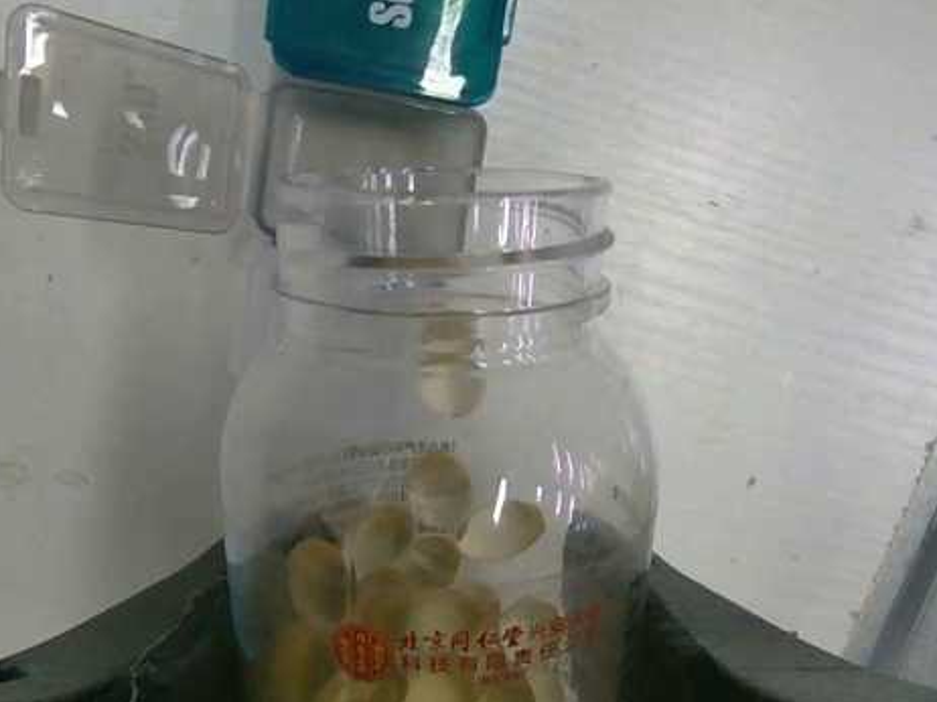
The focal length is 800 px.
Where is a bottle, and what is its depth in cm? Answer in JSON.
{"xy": [441, 479], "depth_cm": 7.6}
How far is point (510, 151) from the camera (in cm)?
16.0
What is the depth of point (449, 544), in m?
0.08
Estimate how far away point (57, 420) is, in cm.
16.7
